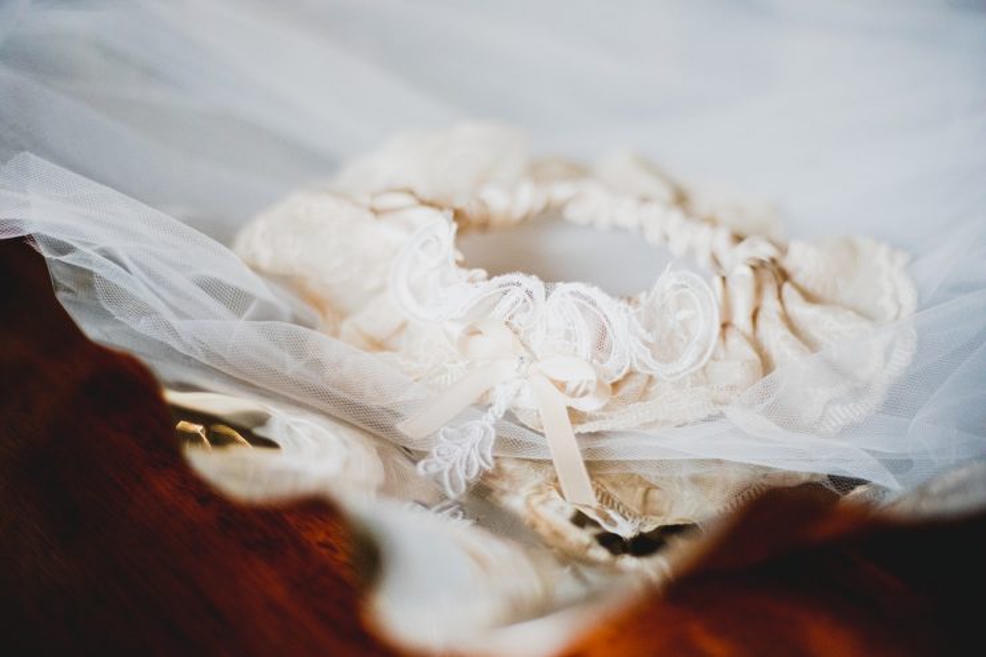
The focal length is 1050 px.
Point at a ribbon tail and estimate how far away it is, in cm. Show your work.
Location: (562, 444)
Edge pixels: (538, 376), (588, 507)
Apparent size = √((588 - 538)² + (507 - 376)²) = 140 px
Real size ≈ 2.9 cm
Depth = focal length · real size / apparent size = 1050 · 2.9 / 140 = 21.8 cm
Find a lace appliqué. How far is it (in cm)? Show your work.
Location: (540, 344)
Edge pixels: (412, 317), (716, 331)
Apparent size = √((716 - 412)² + (331 - 317)²) = 304 px
Real size ≈ 6.7 cm
Depth = focal length · real size / apparent size = 1050 · 6.7 / 304 = 23.1 cm
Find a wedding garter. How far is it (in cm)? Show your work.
Location: (572, 323)
Edge pixels: (236, 248), (908, 355)
Apparent size = √((908 - 236)² + (355 - 248)²) = 680 px
Real size ≈ 15.9 cm
Depth = focal length · real size / apparent size = 1050 · 15.9 / 680 = 24.6 cm
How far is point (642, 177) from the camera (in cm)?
30.4
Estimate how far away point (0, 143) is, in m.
0.228
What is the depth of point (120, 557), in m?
0.214
